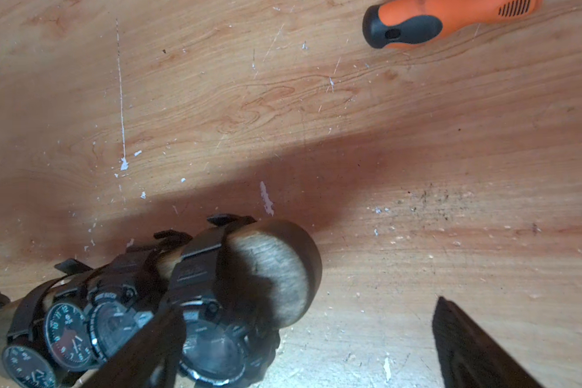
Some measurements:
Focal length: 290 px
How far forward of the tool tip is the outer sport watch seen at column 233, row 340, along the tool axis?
Approx. 18 mm
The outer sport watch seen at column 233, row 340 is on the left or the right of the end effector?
Left
